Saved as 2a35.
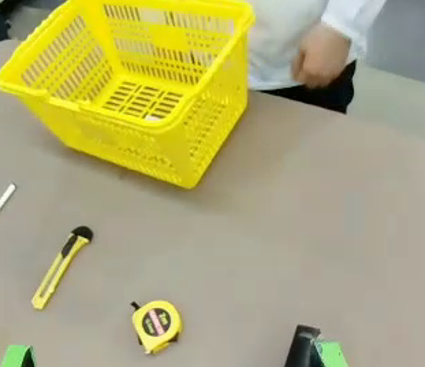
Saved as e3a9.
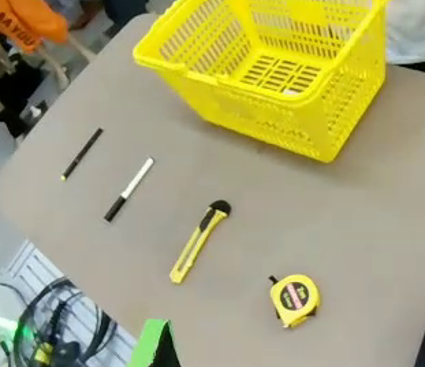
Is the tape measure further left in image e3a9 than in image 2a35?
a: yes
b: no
b
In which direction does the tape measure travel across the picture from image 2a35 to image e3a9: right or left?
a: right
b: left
a
